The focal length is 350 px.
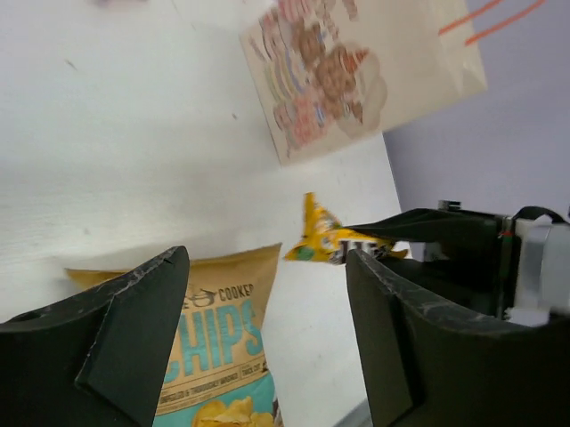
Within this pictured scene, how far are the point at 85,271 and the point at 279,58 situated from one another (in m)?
0.364

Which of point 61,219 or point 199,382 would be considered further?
point 61,219

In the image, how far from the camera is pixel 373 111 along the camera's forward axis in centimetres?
40.5

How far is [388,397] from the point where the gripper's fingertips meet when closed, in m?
0.073

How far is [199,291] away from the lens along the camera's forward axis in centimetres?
33.2

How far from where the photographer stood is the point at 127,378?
94 millimetres

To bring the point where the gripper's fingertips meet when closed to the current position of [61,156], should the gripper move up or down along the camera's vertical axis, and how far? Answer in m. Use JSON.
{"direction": "up", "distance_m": 0.078}

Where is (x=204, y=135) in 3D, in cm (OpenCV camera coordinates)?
(-9.7, -10.7, 45.9)

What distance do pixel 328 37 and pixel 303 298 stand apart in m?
0.356

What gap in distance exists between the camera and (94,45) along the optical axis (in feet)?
1.261

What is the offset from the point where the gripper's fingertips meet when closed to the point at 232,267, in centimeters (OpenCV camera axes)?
(-4.2, 3.5, 21.2)

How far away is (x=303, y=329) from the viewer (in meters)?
0.516

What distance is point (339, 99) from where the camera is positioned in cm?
43.0

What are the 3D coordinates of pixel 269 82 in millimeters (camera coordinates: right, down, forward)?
(-13, -196, 506)

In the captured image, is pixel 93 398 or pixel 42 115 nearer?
pixel 93 398

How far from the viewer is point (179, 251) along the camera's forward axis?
0.463 feet

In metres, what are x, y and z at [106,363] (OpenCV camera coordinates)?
(-0.041, 0.035, 0.083)

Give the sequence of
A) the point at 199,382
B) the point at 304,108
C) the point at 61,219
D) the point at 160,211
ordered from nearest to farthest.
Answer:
1. the point at 199,382
2. the point at 61,219
3. the point at 160,211
4. the point at 304,108

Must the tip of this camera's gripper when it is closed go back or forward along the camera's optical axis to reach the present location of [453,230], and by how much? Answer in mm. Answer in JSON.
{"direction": "forward", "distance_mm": 93}

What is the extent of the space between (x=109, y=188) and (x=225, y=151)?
0.163 m

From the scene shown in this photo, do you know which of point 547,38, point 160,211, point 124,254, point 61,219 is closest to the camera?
point 61,219

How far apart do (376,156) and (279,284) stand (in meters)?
0.375

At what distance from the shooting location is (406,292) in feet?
0.311

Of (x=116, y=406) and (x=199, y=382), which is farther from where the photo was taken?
(x=199, y=382)

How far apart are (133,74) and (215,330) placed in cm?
30.7

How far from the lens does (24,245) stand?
31.5cm

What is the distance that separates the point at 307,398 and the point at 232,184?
0.325m
